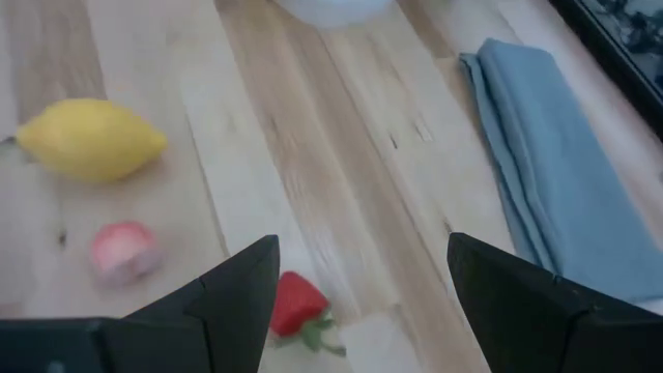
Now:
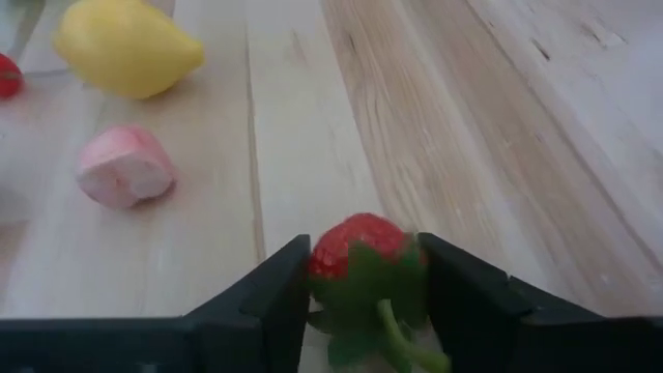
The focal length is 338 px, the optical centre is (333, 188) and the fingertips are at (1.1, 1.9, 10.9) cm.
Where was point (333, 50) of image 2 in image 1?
[261, 132]
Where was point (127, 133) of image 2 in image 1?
[136, 233]
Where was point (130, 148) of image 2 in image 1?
[142, 245]
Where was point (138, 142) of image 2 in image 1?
[144, 238]
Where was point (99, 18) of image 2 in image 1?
[77, 131]
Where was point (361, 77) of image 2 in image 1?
[284, 156]
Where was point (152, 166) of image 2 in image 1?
[155, 252]
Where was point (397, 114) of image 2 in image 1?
[313, 190]
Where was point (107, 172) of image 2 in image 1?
[126, 264]
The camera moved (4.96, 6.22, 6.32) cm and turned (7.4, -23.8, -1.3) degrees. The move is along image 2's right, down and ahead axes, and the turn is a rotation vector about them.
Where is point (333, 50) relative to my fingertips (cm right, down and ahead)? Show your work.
In image 1: (261, 132)
Lens distortion: small
Without the rotation = (261, 132) rotated by (-7.4, 23.8, 1.3) degrees = (404, 177)
Disparity in y = 177 - 50 = 127 px
Pixels from centre = 177 - 188 = -11 px
Depth = (focal length * move down - pixels from centre * move ahead) / disparity = (338 * 6.22 - (-11) * 6.32) / 127 = (2102.36 - (-69.52)) / 127 = 2171.88 / 127 = 17.1 cm
Right of the camera = (x - centre x) * depth / focal length = (333 - 333) * 17.1 / 338 = 0.0 cm
Down from the camera = (y - centre y) * depth / focal length = (50 - 188) * 17.1 / 338 = -7.0 cm
Offset = (right, down, depth) - fingertips = (0.0, -7.0, 17.1) - (1.1, 1.9, 10.9) = (-1.1, -8.9, 6.2) cm
Between the fingers? no
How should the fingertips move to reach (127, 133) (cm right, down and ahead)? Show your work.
In image 1: (136, 233)
Lens distortion: small
Without the rotation = (136, 233) rotated by (-7.4, 23.8, 1.3) degrees = (291, 267)
Disparity in x = 291 - 127 = 164 px
Pixels from centre = 291 - 333 = -42 px
Depth = (focal length * move right - pixels from centre * move ahead) / disparity = (338 * 4.96 - (-42) * 6.32) / 164 = (1676.48 - (-265.44)) / 164 = 1941.92 / 164 = 11.8 cm
Right of the camera = (x - centre x) * depth / focal length = (127 - 333) * 11.8 / 338 = -7.2 cm
Down from the camera = (y - centre y) * depth / focal length = (133 - 188) * 11.8 / 338 = -1.9 cm
Offset = (right, down, depth) - fingertips = (-7.2, -1.9, 11.8) - (1.1, 1.9, 10.9) = (-8.3, -3.8, 0.9) cm
Between the fingers? no
